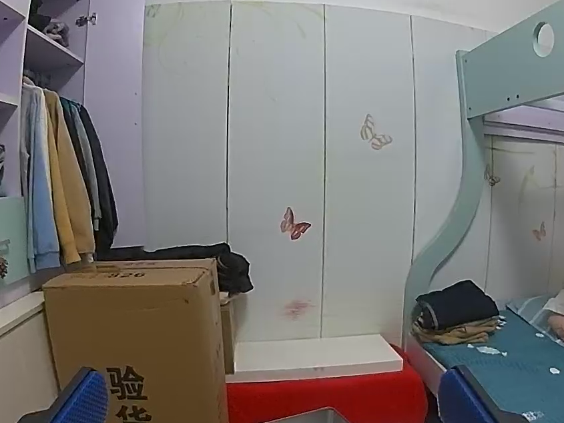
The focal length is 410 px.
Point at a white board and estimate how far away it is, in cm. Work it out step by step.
Pixel: (275, 41)
Endpoints: (228, 171), (323, 172)
Size in pixels = √((323 - 228)² + (172 - 171)²) = 95 px
Physical size ≈ 38.9 cm
Depth = focal length · physical size / size in pixels = 410 · 38.9 / 95 = 167.9 cm
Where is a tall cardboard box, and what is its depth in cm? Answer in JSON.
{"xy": [146, 324], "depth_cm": 97.8}
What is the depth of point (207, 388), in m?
1.039
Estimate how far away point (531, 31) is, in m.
1.045
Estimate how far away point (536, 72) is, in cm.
108.1
